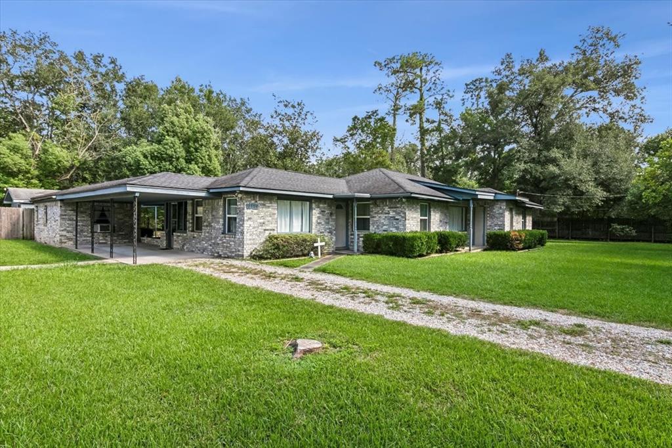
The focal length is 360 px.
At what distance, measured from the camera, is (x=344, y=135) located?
35.5 metres

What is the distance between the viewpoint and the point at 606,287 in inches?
319

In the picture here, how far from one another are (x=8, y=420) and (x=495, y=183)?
32.0 m

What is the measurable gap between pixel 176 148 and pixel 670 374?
2797cm

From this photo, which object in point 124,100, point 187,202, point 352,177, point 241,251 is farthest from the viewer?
point 124,100

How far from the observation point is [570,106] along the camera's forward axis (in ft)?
89.2

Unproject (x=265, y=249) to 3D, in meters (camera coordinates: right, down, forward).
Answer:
(-2.53, 0.91, 12.95)

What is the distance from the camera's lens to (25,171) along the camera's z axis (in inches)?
1027

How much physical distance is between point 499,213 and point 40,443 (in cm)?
1953

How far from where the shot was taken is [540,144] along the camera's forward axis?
2719 cm

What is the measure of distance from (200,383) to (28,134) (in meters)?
35.6

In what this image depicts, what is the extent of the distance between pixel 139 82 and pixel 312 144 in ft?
57.0

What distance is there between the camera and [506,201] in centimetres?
1903

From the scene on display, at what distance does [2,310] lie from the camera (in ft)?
18.8

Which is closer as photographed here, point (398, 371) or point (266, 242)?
point (398, 371)

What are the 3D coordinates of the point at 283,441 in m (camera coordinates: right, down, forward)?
(-0.38, 1.55, 2.57)

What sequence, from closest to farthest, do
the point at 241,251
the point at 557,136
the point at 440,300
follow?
the point at 440,300, the point at 241,251, the point at 557,136

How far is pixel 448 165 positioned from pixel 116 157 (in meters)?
26.6

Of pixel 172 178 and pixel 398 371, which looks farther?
pixel 172 178

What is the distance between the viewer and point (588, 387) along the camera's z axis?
11.0ft

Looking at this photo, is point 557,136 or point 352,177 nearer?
point 352,177

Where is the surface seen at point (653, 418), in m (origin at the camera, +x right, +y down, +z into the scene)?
(2.52, 1.54, 2.86)

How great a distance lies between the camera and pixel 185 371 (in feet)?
12.0
